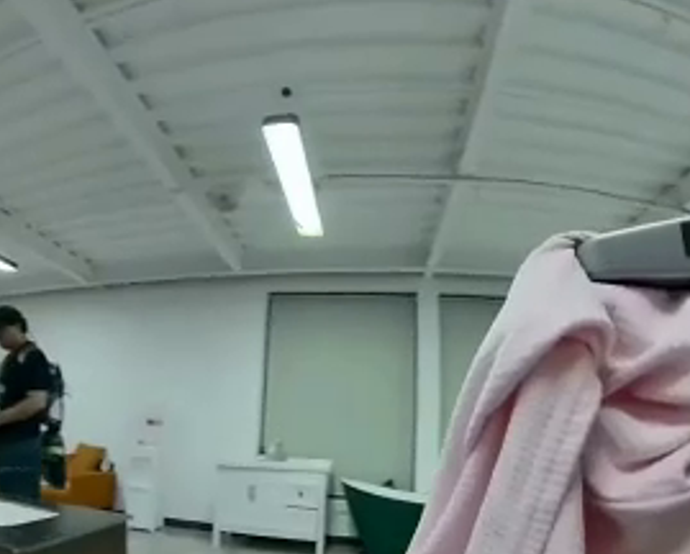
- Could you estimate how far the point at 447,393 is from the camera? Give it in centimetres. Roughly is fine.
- 370 centimetres
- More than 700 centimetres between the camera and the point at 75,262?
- no
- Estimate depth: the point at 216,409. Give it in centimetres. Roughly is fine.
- 359 centimetres
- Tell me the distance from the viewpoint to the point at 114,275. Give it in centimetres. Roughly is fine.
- 403 centimetres
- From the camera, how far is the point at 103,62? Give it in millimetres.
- 1790 millimetres
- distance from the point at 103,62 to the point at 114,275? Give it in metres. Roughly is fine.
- 2.84 metres
